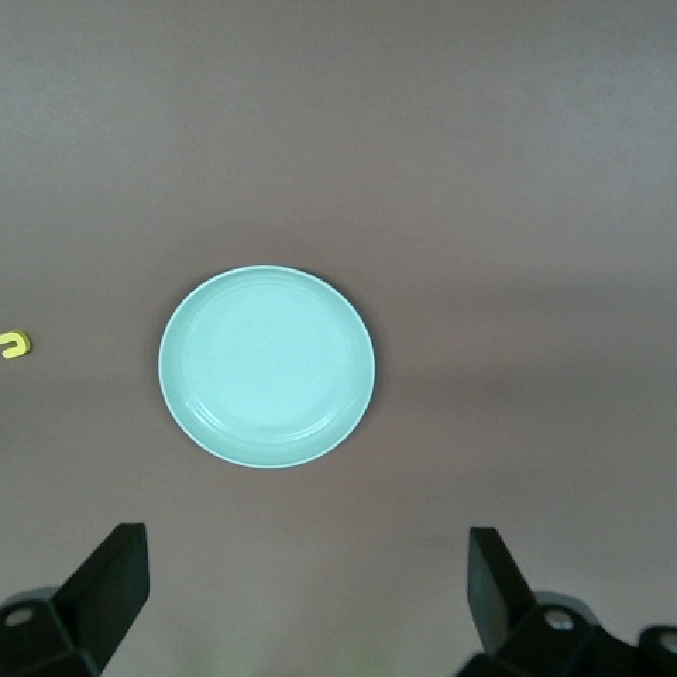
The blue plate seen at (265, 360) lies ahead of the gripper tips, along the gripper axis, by 360 millimeters.
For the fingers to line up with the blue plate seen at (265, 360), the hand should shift 65 millimeters left.
